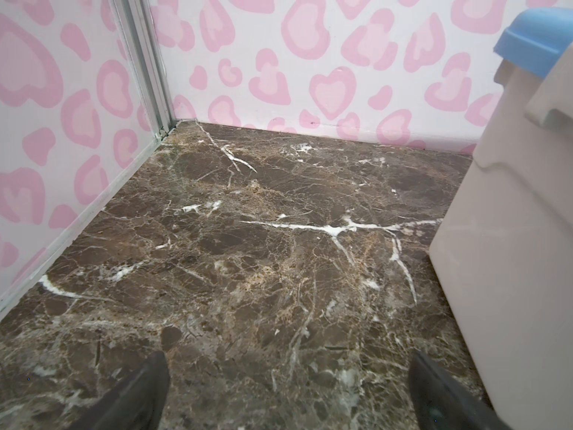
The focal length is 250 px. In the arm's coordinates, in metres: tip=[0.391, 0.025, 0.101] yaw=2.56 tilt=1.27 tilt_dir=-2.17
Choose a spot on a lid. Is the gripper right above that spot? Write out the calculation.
Lid: pixel (537, 39)
Where the gripper would land: (275, 422)
Offset right in the image ≈ 0.121 m
Offset up in the image ≈ 0.113 m
Image right, in the arm's axes = (cos(yaw), sin(yaw)) = (cos(2.56), sin(2.56)) = (-0.836, 0.549)
Image up, in the arm's axes = (-sin(yaw), cos(yaw)) = (-0.549, -0.836)
Move = offset right · image right + offset up · image up = 0.121 · (-0.836, 0.549) + 0.113 · (-0.549, -0.836) = (-0.163, -0.028) m
Goal = tip + move = (0.391, 0.025) + (-0.163, -0.028) = (0.228, -0.003) m
Length of the move = √((-0.163)² + (-0.028)²) = 0.165 m
Lined up (within 0.02 m)? 0.165 ≥ 0.02, so no
